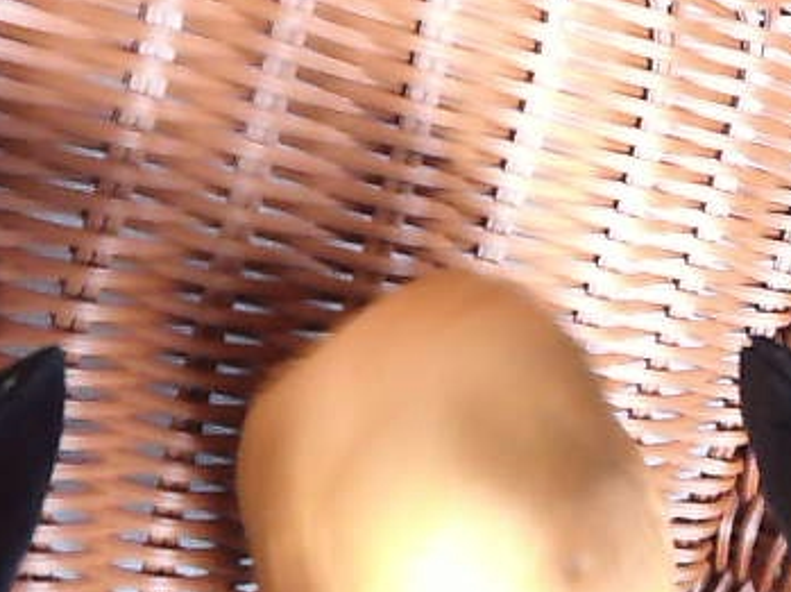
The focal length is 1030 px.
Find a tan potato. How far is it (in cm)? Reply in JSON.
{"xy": [452, 518], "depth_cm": 12.1}
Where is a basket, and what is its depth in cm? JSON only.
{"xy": [710, 35], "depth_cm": 19.7}
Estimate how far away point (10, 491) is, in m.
0.115
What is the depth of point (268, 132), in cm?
17.0
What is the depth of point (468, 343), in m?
0.136
